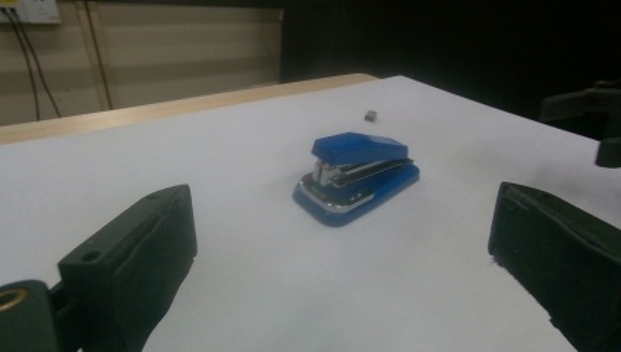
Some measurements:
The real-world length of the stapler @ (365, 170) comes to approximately 11.0cm.
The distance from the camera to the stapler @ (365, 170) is 27.8cm.
